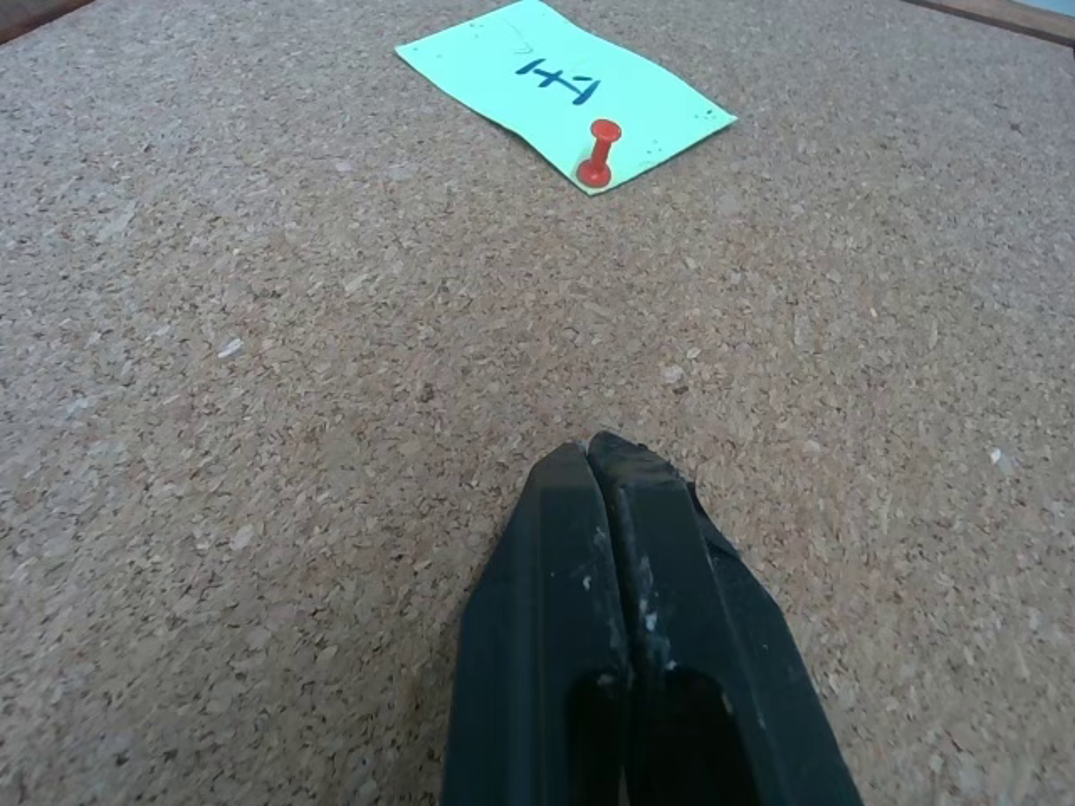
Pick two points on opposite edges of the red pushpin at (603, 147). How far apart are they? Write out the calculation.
Real span ≈ 1.5 cm
Edge pixels: (589, 188), (613, 121)
Apparent span = √((613 - 589)² + (188 - 121)²) = 71 px
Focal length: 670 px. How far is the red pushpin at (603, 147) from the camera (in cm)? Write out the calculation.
Depth = focal length × real span / apparent span = 670 × 1.5 / 71 = 14.2 cm
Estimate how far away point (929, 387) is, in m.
0.12
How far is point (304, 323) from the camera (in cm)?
11.8
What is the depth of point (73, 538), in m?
0.09
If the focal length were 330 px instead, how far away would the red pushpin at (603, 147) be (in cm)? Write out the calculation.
Depth = focal length × real span / apparent span = 330 × 1.5 / 71 = 7.0 cm
